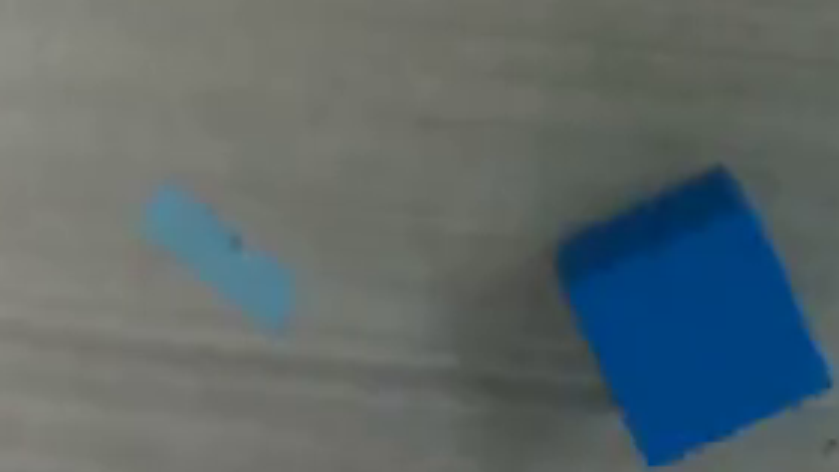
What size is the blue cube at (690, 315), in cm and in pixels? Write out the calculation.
Physical size ~ 3.2 cm
Edge pixels: (639, 206), (743, 428)
Size in pixels = sqrt((743 - 639)**2 + (428 - 206)**2) = 245 px
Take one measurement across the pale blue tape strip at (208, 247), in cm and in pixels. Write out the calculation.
Physical size ~ 2.4 cm
Edge pixels: (149, 200), (292, 313)
Size in pixels = sqrt((292 - 149)**2 + (313 - 200)**2) = 182 px
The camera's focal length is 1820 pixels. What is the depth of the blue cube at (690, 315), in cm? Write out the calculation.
Distance from the camera = focal length * physical size / size in pixels = 1820 * 3.2 / 245 = 23.8 cm
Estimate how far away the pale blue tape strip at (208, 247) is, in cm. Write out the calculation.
Distance from the camera = focal length * physical size / size in pixels = 1820 * 2.4 / 182 = 24.0 cm
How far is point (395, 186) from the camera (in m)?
0.240
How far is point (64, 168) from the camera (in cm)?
23.9
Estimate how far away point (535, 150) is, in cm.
24.0
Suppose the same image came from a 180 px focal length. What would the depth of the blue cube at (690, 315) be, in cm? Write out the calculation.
Distance from the camera = focal length * physical size / size in pixels = 180 * 3.2 / 245 = 2.4 cm
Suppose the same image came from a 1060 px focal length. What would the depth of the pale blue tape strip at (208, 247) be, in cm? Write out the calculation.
Distance from the camera = focal length * physical size / size in pixels = 1060 * 2.4 / 182 = 14.0 cm
